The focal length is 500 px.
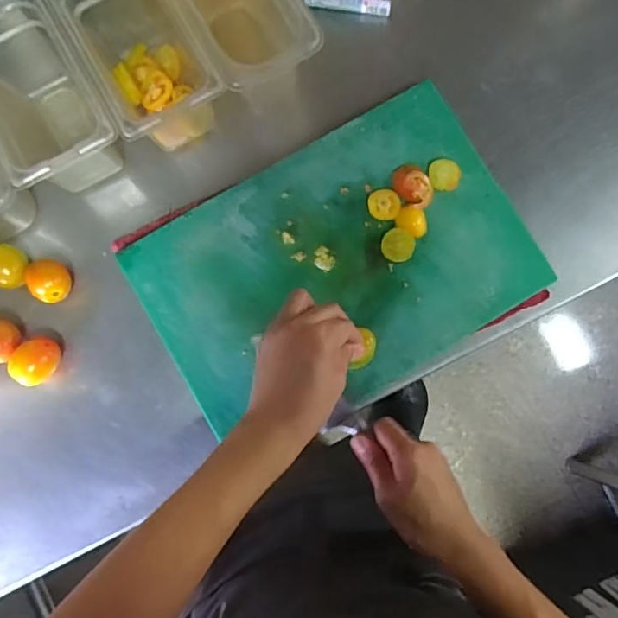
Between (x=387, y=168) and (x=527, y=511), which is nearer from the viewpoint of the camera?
(x=387, y=168)

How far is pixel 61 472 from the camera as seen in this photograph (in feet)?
1.70

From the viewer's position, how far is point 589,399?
1.41 metres

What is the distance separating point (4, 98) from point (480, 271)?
1.765ft

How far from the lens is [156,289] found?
0.52 m

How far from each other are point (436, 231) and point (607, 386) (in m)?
1.19

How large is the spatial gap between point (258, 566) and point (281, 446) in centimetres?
18.5

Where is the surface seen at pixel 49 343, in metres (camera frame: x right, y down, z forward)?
(-0.257, 0.034, 0.502)

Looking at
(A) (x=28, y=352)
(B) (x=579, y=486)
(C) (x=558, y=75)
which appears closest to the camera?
(A) (x=28, y=352)

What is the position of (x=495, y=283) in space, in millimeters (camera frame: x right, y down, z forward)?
(197, -27, 516)

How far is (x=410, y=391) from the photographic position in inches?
54.16

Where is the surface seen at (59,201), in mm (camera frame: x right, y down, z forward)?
(-269, -116, 545)

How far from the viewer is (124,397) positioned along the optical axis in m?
0.53

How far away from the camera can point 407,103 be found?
1.768 ft

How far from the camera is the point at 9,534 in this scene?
0.51 m

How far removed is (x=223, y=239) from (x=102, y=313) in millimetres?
153

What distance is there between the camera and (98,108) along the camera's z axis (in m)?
0.46

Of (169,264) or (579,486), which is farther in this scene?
(579,486)

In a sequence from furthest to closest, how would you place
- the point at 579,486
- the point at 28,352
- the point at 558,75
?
the point at 579,486 > the point at 558,75 > the point at 28,352

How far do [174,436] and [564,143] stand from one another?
0.53 meters

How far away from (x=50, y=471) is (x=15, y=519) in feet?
0.19

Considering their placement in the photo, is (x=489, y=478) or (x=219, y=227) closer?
(x=219, y=227)

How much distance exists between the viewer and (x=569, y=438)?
4.618ft
